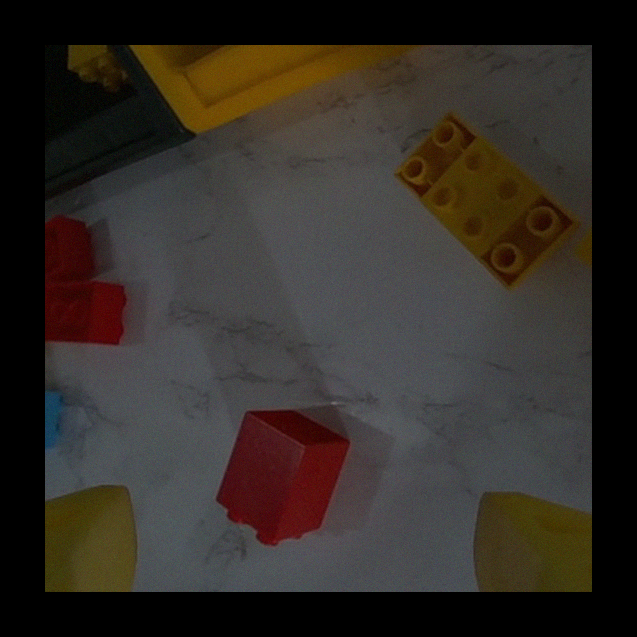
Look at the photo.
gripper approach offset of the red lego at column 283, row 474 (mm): 114
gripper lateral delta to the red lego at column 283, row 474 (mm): left 9
